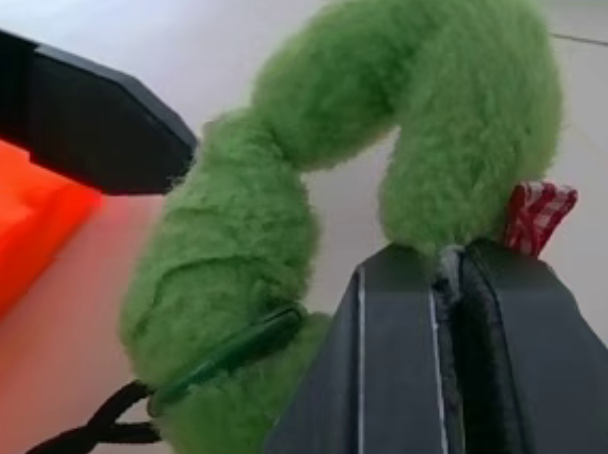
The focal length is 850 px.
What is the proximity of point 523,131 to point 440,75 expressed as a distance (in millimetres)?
13

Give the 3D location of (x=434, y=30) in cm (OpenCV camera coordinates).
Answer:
(1.7, -2.5, 10.8)

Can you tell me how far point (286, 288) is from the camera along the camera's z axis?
10.8cm

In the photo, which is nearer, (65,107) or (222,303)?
(222,303)

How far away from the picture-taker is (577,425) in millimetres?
64

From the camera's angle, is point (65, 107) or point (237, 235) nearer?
point (237, 235)

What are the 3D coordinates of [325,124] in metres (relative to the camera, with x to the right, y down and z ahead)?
(0.003, -0.014, 0.117)

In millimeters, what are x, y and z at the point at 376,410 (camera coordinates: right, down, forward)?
(6, 14, 66)

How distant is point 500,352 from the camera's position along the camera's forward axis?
0.234ft

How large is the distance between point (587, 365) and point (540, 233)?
35mm

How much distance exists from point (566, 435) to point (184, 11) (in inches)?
15.07

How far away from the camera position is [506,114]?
101 mm

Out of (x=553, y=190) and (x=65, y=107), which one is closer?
(x=553, y=190)

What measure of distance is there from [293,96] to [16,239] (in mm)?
166

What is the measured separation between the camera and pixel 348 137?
11.8cm

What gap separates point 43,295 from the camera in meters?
0.27

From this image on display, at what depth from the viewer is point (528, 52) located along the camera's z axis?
10.4 centimetres

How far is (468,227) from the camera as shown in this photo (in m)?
0.10

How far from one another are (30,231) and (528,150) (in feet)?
0.65

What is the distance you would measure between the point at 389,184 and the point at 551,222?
0.02m

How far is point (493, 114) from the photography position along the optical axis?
10.1 centimetres
